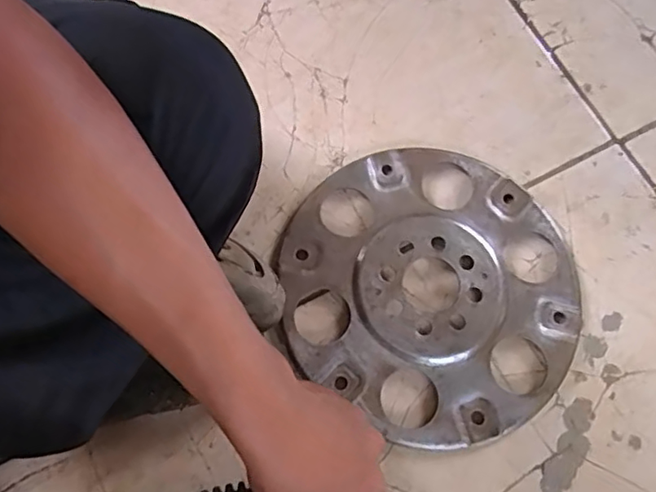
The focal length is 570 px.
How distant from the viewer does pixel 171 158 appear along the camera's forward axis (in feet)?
1.073

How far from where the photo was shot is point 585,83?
0.588 metres

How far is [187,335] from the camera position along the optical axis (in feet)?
0.958

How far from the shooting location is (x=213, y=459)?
0.458 m

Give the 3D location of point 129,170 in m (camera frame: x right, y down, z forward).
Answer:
(-0.100, -0.038, 0.284)

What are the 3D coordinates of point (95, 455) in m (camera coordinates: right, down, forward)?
(-0.187, 0.169, 0.452)

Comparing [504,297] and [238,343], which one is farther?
[504,297]

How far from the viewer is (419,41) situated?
0.594 metres

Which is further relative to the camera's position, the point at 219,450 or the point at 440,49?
the point at 440,49

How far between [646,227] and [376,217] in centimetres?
25.6

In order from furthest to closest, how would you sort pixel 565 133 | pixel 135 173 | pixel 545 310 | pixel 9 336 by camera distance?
pixel 565 133 → pixel 545 310 → pixel 9 336 → pixel 135 173

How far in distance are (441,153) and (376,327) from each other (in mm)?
183

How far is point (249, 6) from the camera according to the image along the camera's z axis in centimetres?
59.2

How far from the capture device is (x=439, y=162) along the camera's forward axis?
0.549 meters

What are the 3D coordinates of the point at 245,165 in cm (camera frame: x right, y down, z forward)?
(-5.3, -5.1, 36.2)

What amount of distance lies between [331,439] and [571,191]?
0.356 m

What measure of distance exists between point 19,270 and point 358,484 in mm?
248

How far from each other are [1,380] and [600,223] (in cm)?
51.9

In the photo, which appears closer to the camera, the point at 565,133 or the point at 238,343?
the point at 238,343

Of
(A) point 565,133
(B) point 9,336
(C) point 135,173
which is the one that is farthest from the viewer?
(A) point 565,133

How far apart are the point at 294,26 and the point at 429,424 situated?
41.0 cm

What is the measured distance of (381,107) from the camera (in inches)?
22.22

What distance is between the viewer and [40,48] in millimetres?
265
